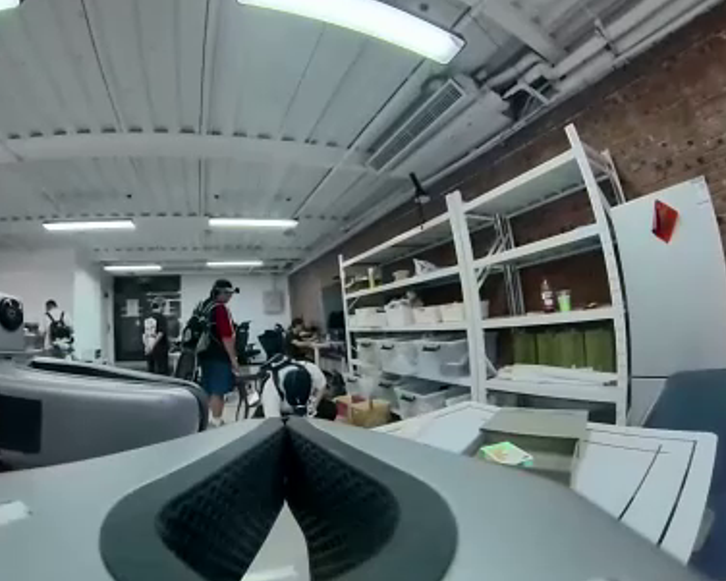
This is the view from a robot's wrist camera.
Q1. How far from the camera would you say the point at (x=107, y=26) is?
A1. 0.86 meters

Q2. How far from the camera would you say the point at (x=531, y=197) is?
A2. 2.11 meters

Q3. For the point at (x=381, y=344) and the point at (x=348, y=400), which is farther from the camera?
A3. the point at (x=348, y=400)

Q4. Given the point at (x=331, y=321) and the point at (x=112, y=141), return the one farther from the camera.
A4. the point at (x=331, y=321)

Q5. Tell me the distance from the viewpoint to the point at (x=325, y=110).
A5. 2.27 meters

